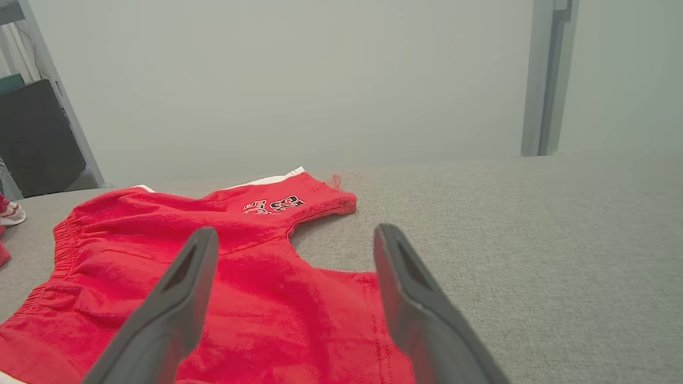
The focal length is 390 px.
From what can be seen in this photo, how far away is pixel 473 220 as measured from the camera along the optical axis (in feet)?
1.136

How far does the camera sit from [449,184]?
1.376 feet

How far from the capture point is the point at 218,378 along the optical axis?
0.216 meters

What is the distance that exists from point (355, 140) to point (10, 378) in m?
0.654

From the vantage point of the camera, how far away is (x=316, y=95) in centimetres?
74.8

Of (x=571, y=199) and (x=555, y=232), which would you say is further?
(x=571, y=199)

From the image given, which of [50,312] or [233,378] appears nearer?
[233,378]

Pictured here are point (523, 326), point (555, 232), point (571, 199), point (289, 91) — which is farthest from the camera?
point (289, 91)

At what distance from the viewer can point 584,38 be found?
2.186ft

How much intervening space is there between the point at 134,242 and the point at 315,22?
20.36 inches

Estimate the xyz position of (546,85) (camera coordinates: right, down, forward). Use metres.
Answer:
(0.344, -0.179, 0.704)

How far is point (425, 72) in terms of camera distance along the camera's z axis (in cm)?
71.1

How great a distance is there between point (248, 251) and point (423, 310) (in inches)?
9.22

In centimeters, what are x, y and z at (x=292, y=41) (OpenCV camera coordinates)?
(-9.1, -27.4, 70.9)

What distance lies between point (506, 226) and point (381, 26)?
18.71 inches

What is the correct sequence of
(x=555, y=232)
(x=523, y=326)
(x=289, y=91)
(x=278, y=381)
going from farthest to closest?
1. (x=289, y=91)
2. (x=555, y=232)
3. (x=523, y=326)
4. (x=278, y=381)

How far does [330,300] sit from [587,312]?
0.152 m

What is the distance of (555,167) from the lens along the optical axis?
0.439 meters

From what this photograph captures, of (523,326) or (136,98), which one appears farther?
(136,98)

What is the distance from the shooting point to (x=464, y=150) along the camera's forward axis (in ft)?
2.515

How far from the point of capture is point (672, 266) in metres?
0.274

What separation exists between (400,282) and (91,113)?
95.4 centimetres

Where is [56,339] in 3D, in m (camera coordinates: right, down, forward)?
(-0.190, 0.099, 0.232)
